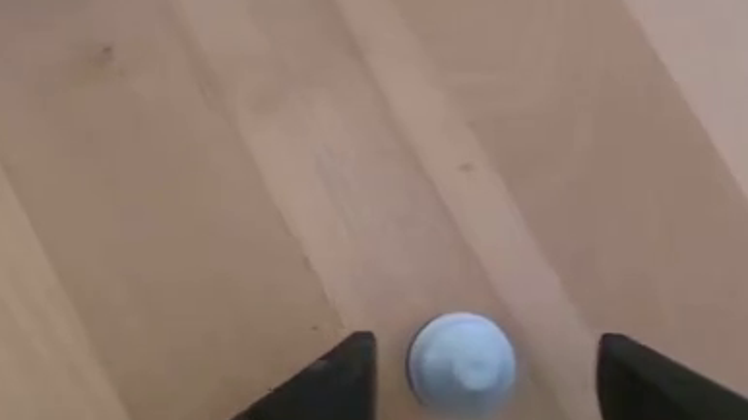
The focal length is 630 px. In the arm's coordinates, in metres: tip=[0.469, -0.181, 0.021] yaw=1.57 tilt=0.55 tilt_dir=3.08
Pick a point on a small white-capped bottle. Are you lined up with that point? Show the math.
Small white-capped bottle: at (460, 362)
Where the gripper would land: (476, 383)
Offset right in the picture ≈ -0.004 m
Offset up in the picture ≈ 0.004 m
Picture right, in the arm's axes = (cos(yaw), sin(yaw)) = (cos(1.57), sin(1.57)) = (0.001, 1.000)
Picture up, in the arm's axes = (-sin(yaw), cos(yaw)) = (-1.000, 0.001)
Move = offset right * picture right + offset up * picture up = -0.004 * (0.001, 1.000) + 0.004 * (-1.000, 0.001) = (-0.004, -0.004) m
New position = tip + move = (0.469, -0.181) + (-0.004, -0.004) = (0.465, -0.185) m
Distance to move = sqrt((-0.004)^2 + (-0.004)^2) = 0.006 m
Lined up (within 0.02 m)? 0.006 < 0.02, so yes
